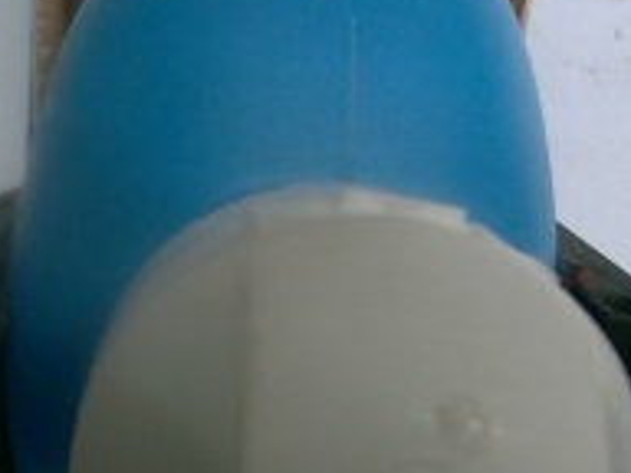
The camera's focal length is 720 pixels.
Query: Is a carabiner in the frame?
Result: no
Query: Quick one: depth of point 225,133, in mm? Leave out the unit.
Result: 62
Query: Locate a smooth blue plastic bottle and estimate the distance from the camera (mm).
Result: 290,123, 63 mm
